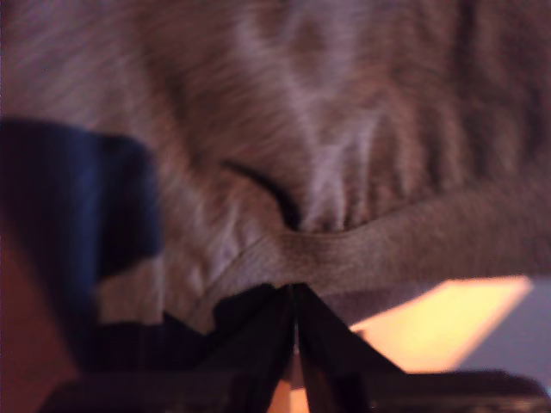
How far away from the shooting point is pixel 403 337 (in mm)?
152

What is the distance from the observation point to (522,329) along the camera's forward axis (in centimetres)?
17.2

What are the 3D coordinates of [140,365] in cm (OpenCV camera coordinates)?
(-4.5, 4.7, 12.2)

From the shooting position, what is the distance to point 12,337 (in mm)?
105

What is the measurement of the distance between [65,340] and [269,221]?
6.7 cm

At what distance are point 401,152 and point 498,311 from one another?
0.086 metres

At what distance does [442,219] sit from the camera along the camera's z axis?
0.462 feet

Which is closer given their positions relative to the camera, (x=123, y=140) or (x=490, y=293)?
(x=123, y=140)

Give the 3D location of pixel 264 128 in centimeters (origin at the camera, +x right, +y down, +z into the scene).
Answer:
(-0.6, -2.6, 11.7)

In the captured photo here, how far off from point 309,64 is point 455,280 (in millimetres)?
98

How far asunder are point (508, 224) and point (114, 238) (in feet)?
0.454

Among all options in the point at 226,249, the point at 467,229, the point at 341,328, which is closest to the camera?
the point at 341,328

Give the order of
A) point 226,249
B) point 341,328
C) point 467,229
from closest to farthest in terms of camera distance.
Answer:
1. point 341,328
2. point 226,249
3. point 467,229

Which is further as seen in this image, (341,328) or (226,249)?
(226,249)

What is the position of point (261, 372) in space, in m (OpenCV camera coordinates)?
(-0.005, 0.032, 0.079)

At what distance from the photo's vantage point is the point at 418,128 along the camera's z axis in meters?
0.133

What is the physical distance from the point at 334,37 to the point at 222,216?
0.211 ft

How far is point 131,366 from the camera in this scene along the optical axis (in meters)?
0.121

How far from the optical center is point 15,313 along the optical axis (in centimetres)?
10.5

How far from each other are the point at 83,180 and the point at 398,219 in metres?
0.099

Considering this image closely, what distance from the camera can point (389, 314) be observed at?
146mm

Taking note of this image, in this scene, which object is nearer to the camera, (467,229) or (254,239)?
(254,239)

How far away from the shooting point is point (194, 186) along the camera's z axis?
0.115 metres
